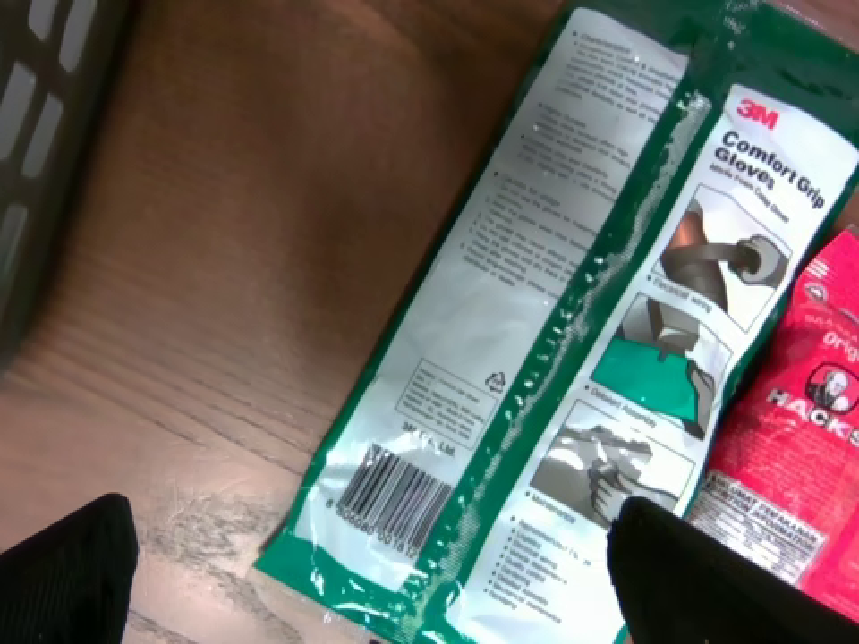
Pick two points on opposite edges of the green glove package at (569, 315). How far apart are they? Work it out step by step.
Real size ~ 12.6 cm
Edges: (437, 242), (724, 400)
Size in pixels = sqrt((724 - 437)**2 + (400 - 242)**2) = 328 px
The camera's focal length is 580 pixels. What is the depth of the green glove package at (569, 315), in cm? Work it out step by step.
Depth = focal length * real size / size in pixels = 580 * 12.6 / 328 = 22.3 cm
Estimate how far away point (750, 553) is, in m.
0.213
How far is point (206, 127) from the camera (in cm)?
23.2
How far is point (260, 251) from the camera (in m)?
0.233
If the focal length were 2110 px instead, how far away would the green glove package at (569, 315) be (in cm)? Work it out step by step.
Depth = focal length * real size / size in pixels = 2110 * 12.6 / 328 = 81.1 cm
